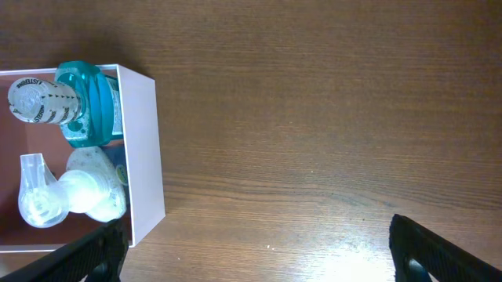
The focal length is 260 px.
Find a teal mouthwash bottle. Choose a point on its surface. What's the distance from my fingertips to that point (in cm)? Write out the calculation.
Where the fingertips would meet: pixel (248, 233), depth ≈ 9.5 cm
Teal mouthwash bottle: pixel (74, 102), depth ≈ 19.9 cm
Forward = object depth - fingertip depth = 19.9 - 9.5 = 10.4 cm
Right of the fingertips ≈ -13.7 cm
Down from the fingertips ≈ -6.5 cm
Total distance = √(forward² + right² + down²) = √(10.4² + (-13.7)² + (-6.5)²) = 18.4 cm
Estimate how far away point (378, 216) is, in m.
0.349
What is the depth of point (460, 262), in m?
0.063
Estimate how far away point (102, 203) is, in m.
0.244
